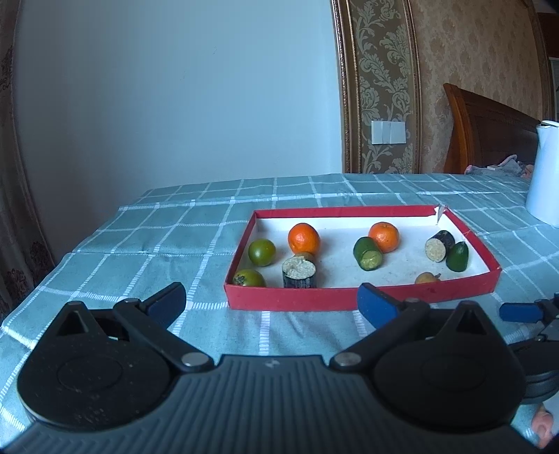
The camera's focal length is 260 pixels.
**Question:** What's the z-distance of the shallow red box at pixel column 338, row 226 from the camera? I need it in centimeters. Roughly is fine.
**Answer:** 39 centimeters

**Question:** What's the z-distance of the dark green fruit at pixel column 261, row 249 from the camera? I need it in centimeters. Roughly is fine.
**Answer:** 31 centimeters

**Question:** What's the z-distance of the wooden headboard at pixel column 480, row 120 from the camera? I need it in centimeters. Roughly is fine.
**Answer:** 94 centimeters

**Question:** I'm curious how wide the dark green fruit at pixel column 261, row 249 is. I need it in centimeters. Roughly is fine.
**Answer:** 3 centimeters

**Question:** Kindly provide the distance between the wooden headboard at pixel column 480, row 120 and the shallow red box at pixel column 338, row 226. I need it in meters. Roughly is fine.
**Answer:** 1.24 meters

